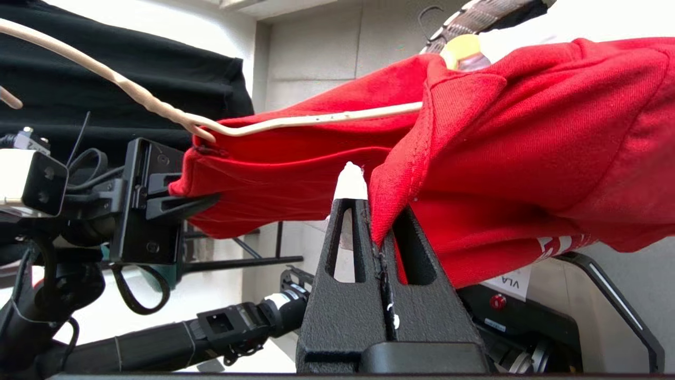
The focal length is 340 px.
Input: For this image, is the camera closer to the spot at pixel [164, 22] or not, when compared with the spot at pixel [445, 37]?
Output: no
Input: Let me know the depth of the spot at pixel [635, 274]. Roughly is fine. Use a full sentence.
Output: Looking through the camera, the spot at pixel [635, 274] is about 70 cm away.
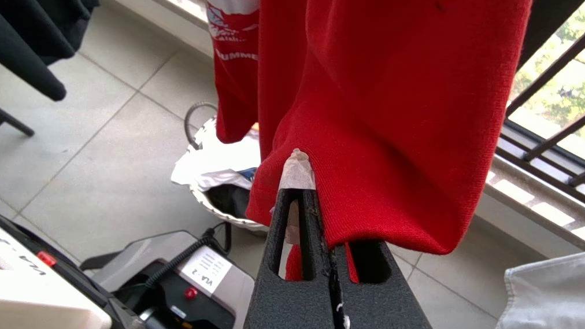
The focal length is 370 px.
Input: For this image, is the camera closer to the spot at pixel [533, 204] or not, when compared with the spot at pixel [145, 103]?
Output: yes
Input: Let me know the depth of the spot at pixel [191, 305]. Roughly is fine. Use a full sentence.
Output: Looking through the camera, the spot at pixel [191, 305] is about 91 cm away.
